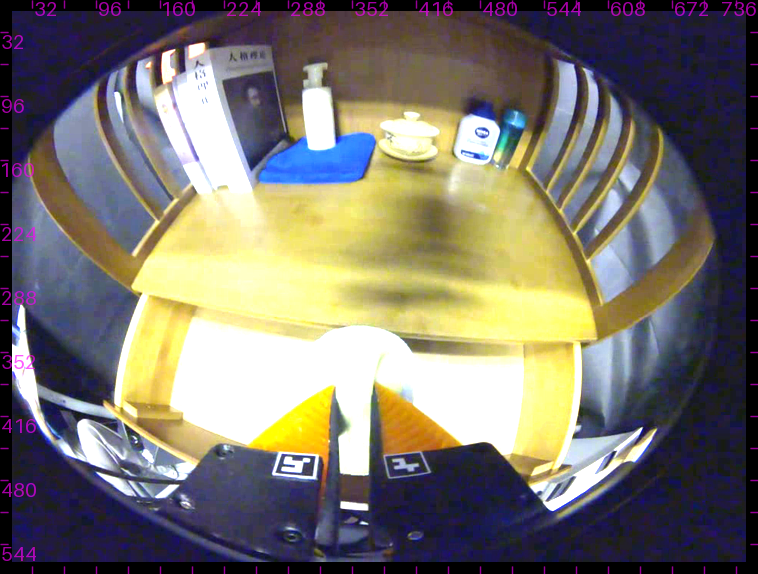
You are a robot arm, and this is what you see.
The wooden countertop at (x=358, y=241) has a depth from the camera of 22.6 centimetres.
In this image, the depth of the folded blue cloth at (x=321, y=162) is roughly 28.2 centimetres.
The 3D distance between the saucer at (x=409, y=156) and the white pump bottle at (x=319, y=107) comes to 15.7 centimetres.
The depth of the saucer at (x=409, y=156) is 30.2 centimetres.
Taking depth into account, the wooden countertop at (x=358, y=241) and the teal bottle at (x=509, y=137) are 32.6 centimetres apart.
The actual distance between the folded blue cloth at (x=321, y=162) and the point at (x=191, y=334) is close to 33.5 centimetres.
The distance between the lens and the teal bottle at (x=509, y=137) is 27.5 centimetres.
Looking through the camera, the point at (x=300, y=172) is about 26.7 centimetres away.
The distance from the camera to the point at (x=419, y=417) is 9.5 centimetres.
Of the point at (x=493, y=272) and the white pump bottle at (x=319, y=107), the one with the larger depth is the white pump bottle at (x=319, y=107).
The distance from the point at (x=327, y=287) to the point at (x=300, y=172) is 18.8 centimetres.
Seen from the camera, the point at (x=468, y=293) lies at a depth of 20.2 centimetres.
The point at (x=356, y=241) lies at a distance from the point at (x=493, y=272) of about 13.4 centimetres.
